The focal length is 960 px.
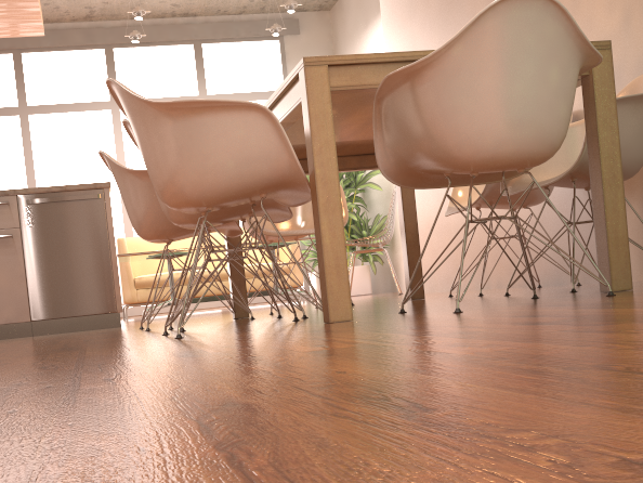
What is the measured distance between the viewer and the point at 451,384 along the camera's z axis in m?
0.93

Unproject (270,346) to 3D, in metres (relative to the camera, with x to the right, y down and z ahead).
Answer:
(-0.11, 0.22, 1.97)

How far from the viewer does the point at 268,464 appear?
1.93 ft

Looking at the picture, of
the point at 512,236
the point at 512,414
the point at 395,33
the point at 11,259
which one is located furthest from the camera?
the point at 395,33

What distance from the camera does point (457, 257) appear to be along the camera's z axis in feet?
21.3

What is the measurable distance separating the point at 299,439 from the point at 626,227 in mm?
2698

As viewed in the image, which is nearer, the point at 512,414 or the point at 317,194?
the point at 512,414

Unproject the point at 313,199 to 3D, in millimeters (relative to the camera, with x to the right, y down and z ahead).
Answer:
(-26, -127, 2987)

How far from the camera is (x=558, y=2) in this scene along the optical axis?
276 cm

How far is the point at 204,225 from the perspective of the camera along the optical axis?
10.2ft

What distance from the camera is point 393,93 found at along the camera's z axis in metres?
3.00

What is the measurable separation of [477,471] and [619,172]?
2837mm

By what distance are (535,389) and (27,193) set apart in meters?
5.33

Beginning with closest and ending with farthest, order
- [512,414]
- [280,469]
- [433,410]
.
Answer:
[280,469]
[512,414]
[433,410]

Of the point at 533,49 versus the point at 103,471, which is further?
the point at 533,49

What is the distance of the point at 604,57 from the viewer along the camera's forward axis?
3.20 meters

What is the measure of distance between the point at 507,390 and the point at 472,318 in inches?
56.8

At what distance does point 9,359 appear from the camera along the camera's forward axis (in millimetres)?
2651

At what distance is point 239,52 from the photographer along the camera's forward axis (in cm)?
1141

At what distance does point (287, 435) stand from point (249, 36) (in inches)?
434

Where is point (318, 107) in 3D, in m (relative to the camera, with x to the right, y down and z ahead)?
(-0.01, -0.40, 2.96)

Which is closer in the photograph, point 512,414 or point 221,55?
point 512,414

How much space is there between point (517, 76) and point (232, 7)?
8756mm
